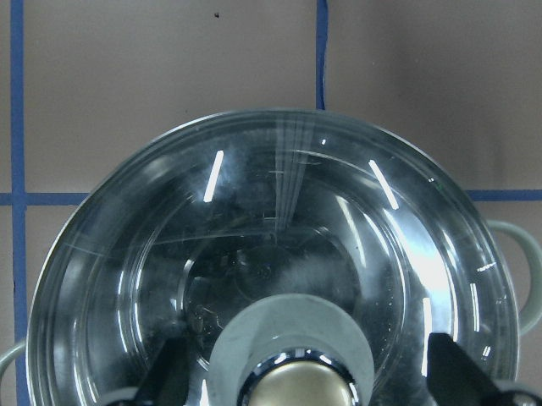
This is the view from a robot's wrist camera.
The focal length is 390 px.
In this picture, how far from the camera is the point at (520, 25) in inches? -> approximately 13.5 inches
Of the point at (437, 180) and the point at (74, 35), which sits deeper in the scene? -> the point at (74, 35)
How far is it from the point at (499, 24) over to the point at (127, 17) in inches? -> approximately 12.4 inches
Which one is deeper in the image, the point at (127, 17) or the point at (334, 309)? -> the point at (127, 17)
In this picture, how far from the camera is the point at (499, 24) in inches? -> approximately 13.4 inches
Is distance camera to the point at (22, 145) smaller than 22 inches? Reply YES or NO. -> YES
